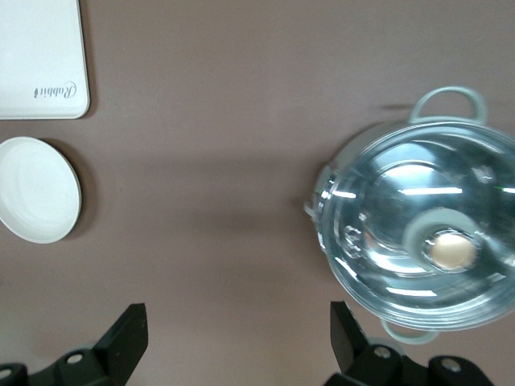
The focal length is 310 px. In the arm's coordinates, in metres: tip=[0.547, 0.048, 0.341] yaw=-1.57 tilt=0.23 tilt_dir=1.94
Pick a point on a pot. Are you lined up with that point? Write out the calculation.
Pot: pixel (397, 248)
Going straight down, the gripper lands at: (297, 189)
Gap right in the image ≈ 0.140 m
Gap up in the image ≈ -0.063 m
Image right, in the arm's axes = (cos(yaw), sin(yaw)) = (cos(-1.57), sin(-1.57)) = (0.001, -1.000)
Image up, in the arm's axes = (-sin(yaw), cos(yaw)) = (1.000, 0.001)
Move = gap right · image right + gap up · image up = 0.140 · (0.001, -1.000) + (-0.063) · (1.000, 0.001) = (-0.063, -0.140) m
Target = tip + move = (0.547, 0.048) + (-0.063, -0.140) = (0.484, -0.092) m
Length of the move = √((-0.063)² + (-0.140)²) = 0.154 m
Lined up (within 0.02 m)? 0.154 ≥ 0.02, so no
